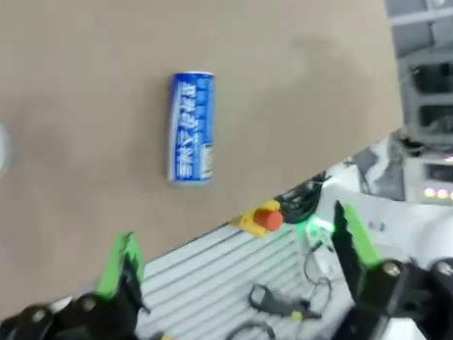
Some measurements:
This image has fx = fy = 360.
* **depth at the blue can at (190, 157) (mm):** 417
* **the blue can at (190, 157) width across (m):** 0.052
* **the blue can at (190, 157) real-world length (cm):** 13.3
